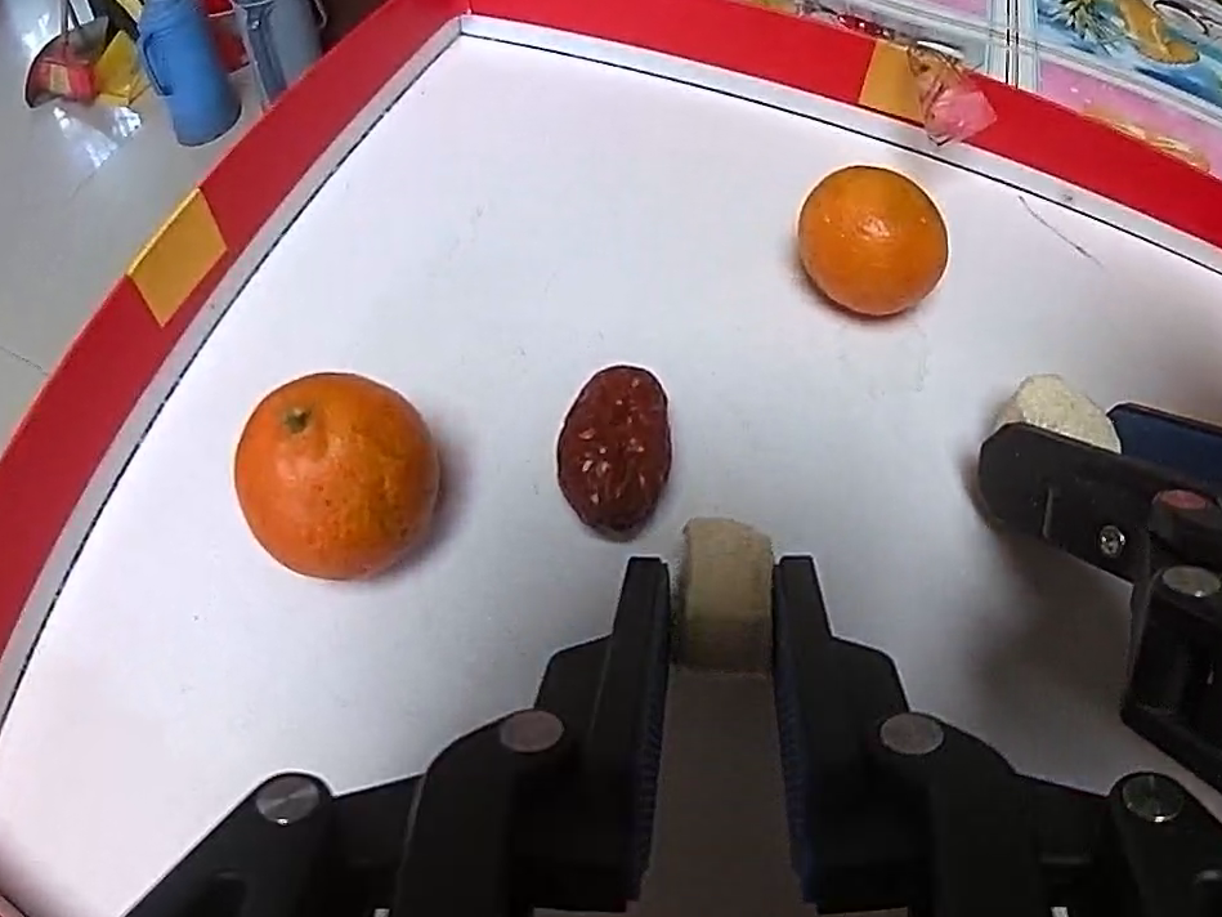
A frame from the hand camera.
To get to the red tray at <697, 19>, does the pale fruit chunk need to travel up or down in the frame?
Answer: up
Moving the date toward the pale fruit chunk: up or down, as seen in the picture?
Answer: down
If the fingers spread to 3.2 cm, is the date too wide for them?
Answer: No.
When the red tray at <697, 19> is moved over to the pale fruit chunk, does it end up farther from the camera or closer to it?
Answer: closer
